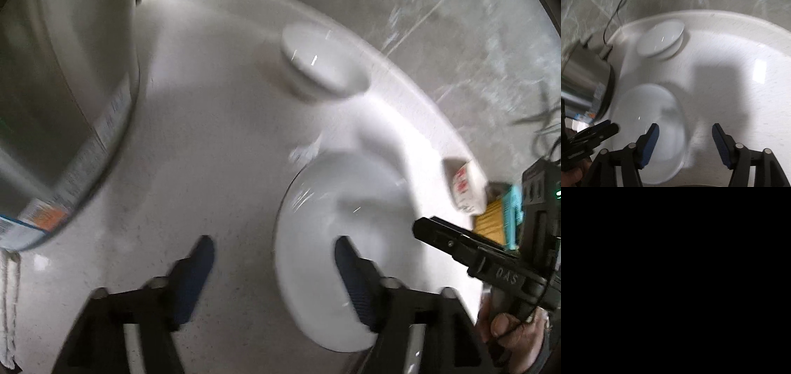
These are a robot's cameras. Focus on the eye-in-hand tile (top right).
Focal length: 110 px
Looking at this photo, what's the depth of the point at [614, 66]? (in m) About 0.358 metres.
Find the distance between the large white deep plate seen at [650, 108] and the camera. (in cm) Looks like 19.6 centimetres.
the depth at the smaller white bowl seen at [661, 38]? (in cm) About 29.2 centimetres.
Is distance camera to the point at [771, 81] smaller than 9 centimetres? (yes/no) No
